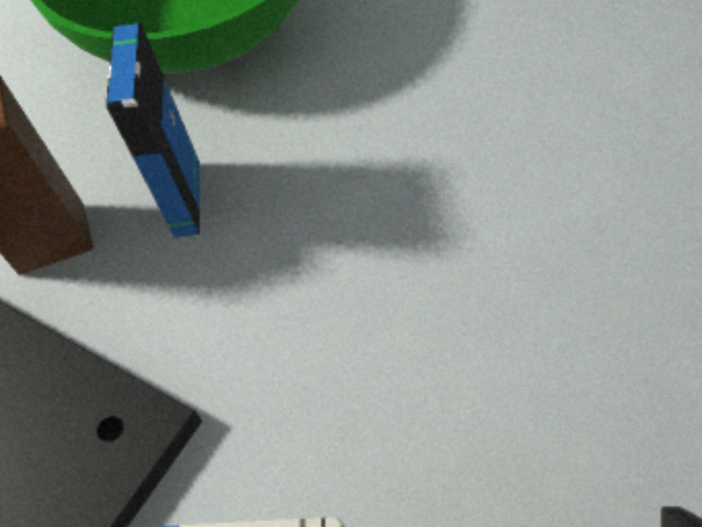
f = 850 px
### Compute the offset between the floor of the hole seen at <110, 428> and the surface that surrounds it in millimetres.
6mm

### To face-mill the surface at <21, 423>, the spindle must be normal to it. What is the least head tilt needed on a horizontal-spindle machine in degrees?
90 degrees

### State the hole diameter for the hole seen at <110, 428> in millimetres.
8mm

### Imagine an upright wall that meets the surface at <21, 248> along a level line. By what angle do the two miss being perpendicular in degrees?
90 degrees

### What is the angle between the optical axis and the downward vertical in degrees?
32 degrees

